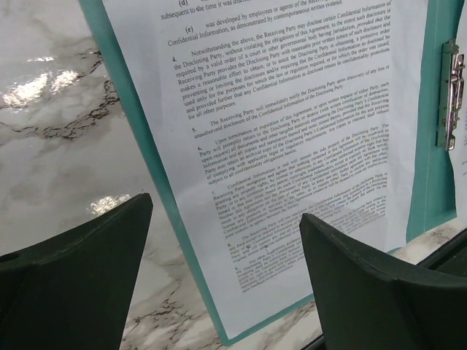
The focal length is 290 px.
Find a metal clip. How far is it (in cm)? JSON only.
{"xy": [451, 92], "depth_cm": 25.5}
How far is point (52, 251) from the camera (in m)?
0.09
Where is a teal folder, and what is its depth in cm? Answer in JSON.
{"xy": [433, 203], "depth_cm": 31.1}
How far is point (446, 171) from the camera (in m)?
0.30
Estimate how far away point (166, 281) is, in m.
0.21
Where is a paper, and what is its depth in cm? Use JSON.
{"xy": [281, 111], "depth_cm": 20.2}
